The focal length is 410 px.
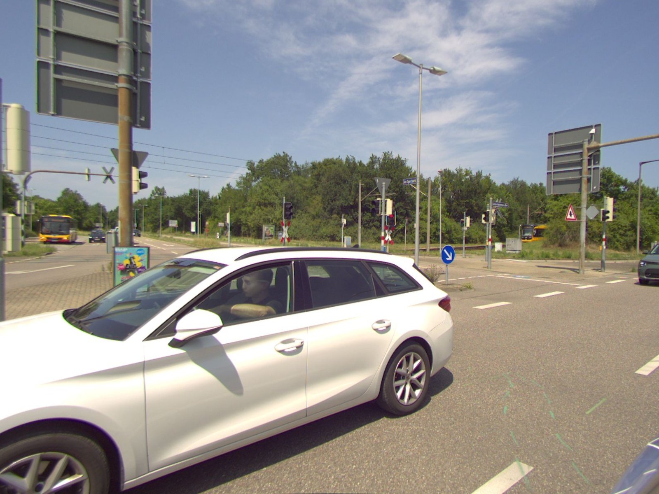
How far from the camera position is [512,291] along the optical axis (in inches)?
476

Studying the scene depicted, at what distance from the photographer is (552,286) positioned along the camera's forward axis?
43.6ft

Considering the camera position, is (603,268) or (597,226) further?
(597,226)

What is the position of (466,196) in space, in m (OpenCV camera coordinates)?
(24.67, -8.74, 73.09)

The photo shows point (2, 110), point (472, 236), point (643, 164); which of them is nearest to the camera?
point (2, 110)

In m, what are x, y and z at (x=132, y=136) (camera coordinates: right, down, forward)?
(-3.97, -2.15, 8.24)

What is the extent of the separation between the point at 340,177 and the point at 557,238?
3018 cm

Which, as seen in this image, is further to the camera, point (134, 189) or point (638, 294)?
point (638, 294)

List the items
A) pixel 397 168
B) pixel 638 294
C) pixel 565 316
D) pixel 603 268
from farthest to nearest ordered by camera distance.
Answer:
pixel 397 168
pixel 603 268
pixel 638 294
pixel 565 316

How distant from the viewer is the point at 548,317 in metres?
7.97

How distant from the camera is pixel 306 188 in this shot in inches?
2946

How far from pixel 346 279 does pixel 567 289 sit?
10827 millimetres

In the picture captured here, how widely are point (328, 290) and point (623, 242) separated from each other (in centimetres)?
5097

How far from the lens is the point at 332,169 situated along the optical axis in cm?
6492

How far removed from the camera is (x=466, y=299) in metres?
10.5

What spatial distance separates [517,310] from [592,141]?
13744 mm

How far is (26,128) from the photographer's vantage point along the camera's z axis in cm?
558

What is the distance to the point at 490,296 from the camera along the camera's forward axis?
11.0m

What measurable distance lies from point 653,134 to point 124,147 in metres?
19.4

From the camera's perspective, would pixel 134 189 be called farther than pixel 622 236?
No

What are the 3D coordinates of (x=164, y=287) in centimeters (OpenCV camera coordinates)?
(-144, 34, 357)

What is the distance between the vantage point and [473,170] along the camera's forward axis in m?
73.1

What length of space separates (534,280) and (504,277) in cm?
136
